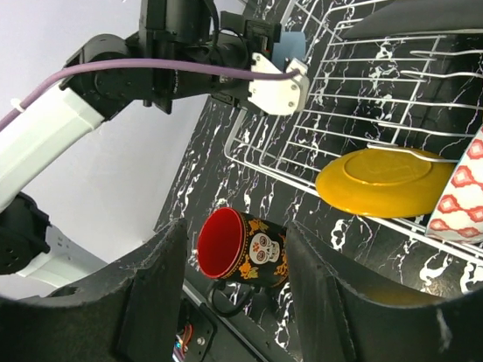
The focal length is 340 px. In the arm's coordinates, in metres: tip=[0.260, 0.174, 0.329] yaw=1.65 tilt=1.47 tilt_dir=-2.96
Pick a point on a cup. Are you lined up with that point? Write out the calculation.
Cup: at (257, 238)
Going straight down, the gripper lands at: (476, 316)
Gap right in the picture ≈ -0.207 m
Gap up in the picture ≈ 0.123 m
Picture right, in the arm's axes = (cos(yaw), sin(yaw)) = (cos(1.65), sin(1.65)) = (-0.079, 0.997)
Picture up, in the arm's axes = (-sin(yaw), cos(yaw)) = (-0.997, -0.079)
Move = gap right · picture right + gap up · picture up = -0.207 · (-0.079, 0.997) + 0.123 · (-0.997, -0.079) = (-0.106, -0.216) m
Goal = tip + move = (0.260, 0.174) + (-0.106, -0.216) = (0.154, -0.042) m
Distance to move = √((-0.106)² + (-0.216)²) = 0.241 m
Lined up (within 0.02 m)? 0.241 ≥ 0.02, so no
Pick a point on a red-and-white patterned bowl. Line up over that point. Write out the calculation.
Red-and-white patterned bowl: at (473, 207)
Going straight down, the gripper lands at: (476, 316)
Gap right in the picture ≈ 0.054 m
Gap up in the picture ≈ 0.056 m
Picture right, in the arm's axes = (cos(yaw), sin(yaw)) = (cos(1.65), sin(1.65)) = (-0.079, 0.997)
Picture up, in the arm's axes = (-sin(yaw), cos(yaw)) = (-0.997, -0.079)
Move = gap right · picture right + gap up · picture up = 0.054 · (-0.079, 0.997) + 0.056 · (-0.997, -0.079) = (-0.060, 0.049) m
Goal = tip + move = (0.260, 0.174) + (-0.060, 0.049) = (0.200, 0.223) m
Distance to move = √((-0.060)² + 0.049²) = 0.077 m
Lined up before moving (within 0.02 m)? 0.077 ≥ 0.02, so no
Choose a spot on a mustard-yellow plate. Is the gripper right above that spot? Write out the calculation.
Mustard-yellow plate: at (374, 183)
Going straight down, the gripper lands at: (476, 316)
Gap right in the picture ≈ -0.018 m
Gap up in the picture ≈ 0.115 m
Picture right, in the arm's axes = (cos(yaw), sin(yaw)) = (cos(1.65), sin(1.65)) = (-0.079, 0.997)
Picture up, in the arm's axes = (-sin(yaw), cos(yaw)) = (-0.997, -0.079)
Move = gap right · picture right + gap up · picture up = -0.018 · (-0.079, 0.997) + 0.115 · (-0.997, -0.079) = (-0.113, -0.027) m
Goal = tip + move = (0.260, 0.174) + (-0.113, -0.027) = (0.147, 0.147) m
Distance to move = √((-0.113)² + (-0.027)²) = 0.116 m
Lined up (within 0.02 m)? 0.116 ≥ 0.02, so no
